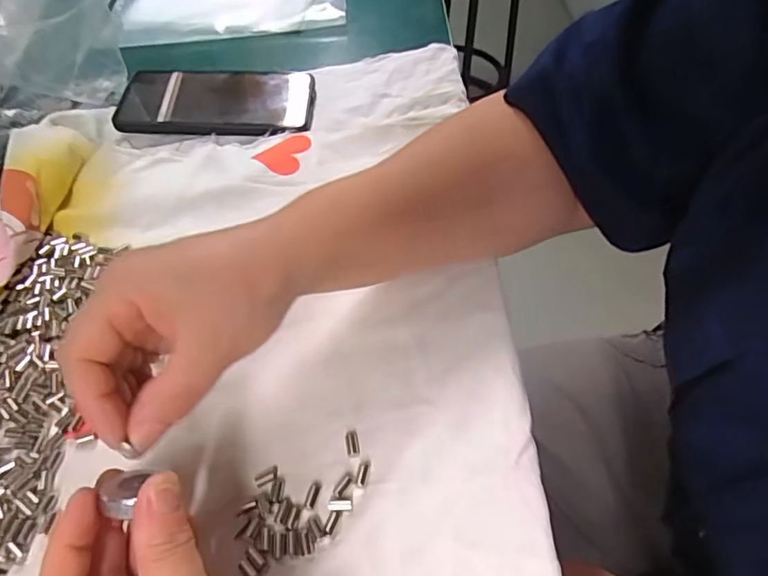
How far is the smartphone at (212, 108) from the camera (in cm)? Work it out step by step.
Edges: (118, 103), (313, 107)
Real span across the line of sight ~ 16.6 cm
Span in pixels = sqrt((313 - 118)**2 + (107 - 103)**2) = 195 px
Focal length ~ 520 px
Distance = focal length * real span / span in pixels = 520 * 16.6 / 195 = 44.3 cm
